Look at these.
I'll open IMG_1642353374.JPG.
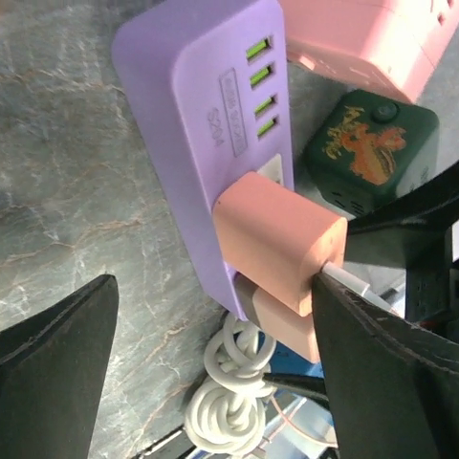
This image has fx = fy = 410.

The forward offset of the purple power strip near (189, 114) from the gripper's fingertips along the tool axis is 2.5 cm.
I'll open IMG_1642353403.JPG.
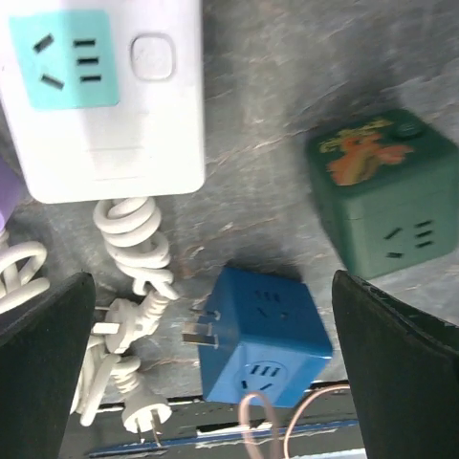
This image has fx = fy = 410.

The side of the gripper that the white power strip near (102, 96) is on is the left.
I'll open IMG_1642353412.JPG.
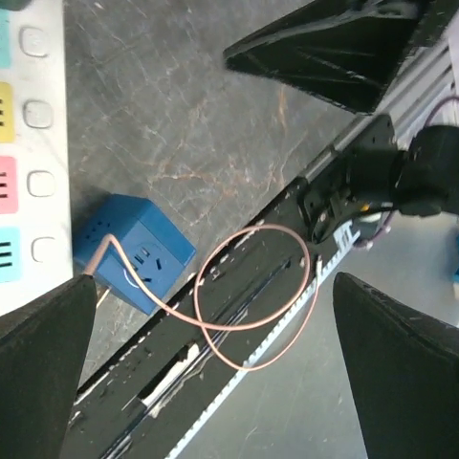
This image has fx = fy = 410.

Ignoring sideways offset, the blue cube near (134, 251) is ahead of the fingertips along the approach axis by 8.1 cm.
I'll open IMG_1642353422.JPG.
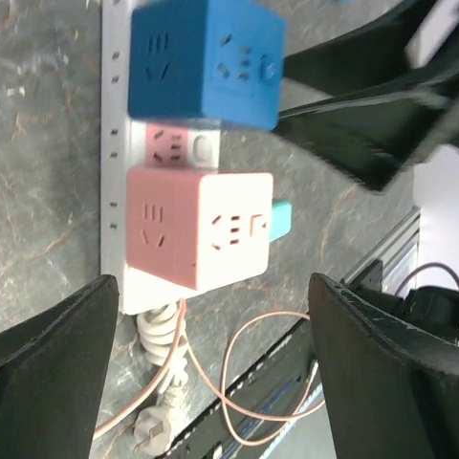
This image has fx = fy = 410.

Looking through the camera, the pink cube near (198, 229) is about 20.2 cm away.
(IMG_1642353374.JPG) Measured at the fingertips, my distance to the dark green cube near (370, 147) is 13.0 cm.
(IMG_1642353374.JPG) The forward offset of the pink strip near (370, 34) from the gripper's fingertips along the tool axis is 5.0 cm.
